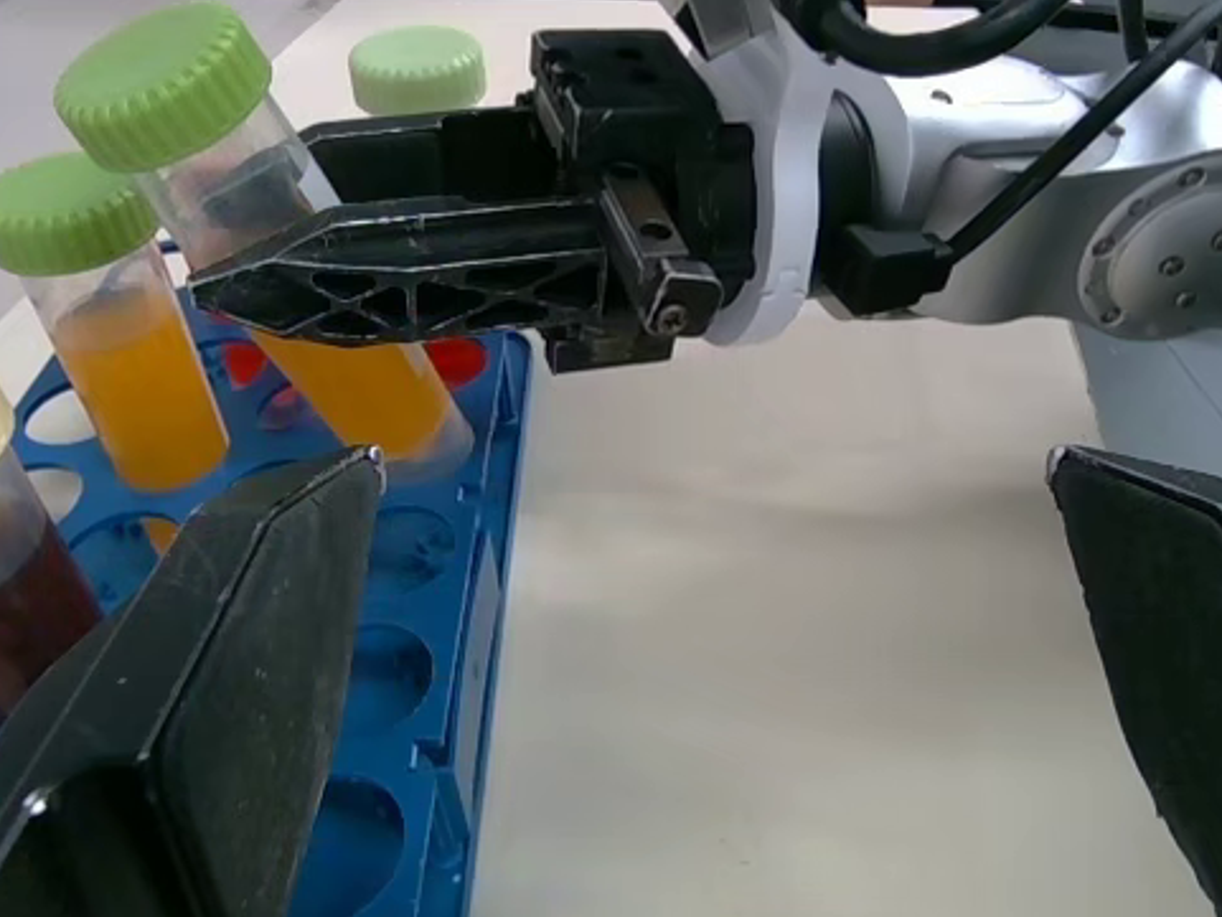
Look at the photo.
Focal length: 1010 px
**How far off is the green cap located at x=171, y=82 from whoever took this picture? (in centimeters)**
The estimated depth of the green cap located at x=171, y=82 from the camera is 16.4 cm.

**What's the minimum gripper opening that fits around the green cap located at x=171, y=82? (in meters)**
In reality, the green cap located at x=171, y=82 is 0.033 m wide.

